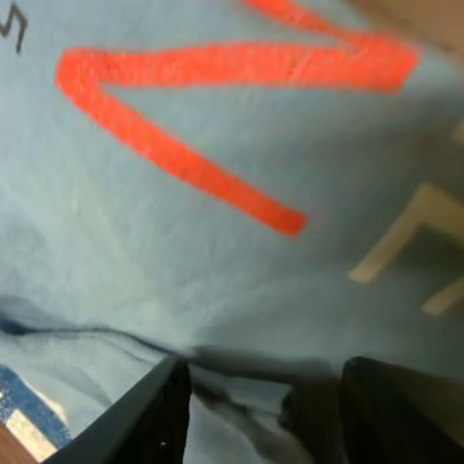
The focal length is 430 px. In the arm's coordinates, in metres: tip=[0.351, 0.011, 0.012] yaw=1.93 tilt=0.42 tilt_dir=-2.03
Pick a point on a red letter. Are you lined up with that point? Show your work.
Red letter: at (230, 80)
Spot straight below the gripper: (262, 381)
Offset right in the image: about -0.001 m
Offset up in the image: about 0.061 m
Image right, in the arm's axes = (cos(yaw), sin(yaw)) = (cos(1.93), sin(1.93)) = (-0.352, 0.936)
Image up, in the arm's axes = (-sin(yaw), cos(yaw)) = (-0.936, -0.352)
Move = offset right * image right + offset up * image up = -0.001 * (-0.352, 0.936) + 0.061 * (-0.936, -0.352) = (-0.057, -0.022) m
Goal = tip + move = (0.351, 0.011) + (-0.057, -0.022) = (0.294, -0.011) m
Distance to move = sqrt((-0.057)^2 + (-0.022)^2) = 0.061 m
Lined up (within 0.02 m)? 0.061 >= 0.02, so no
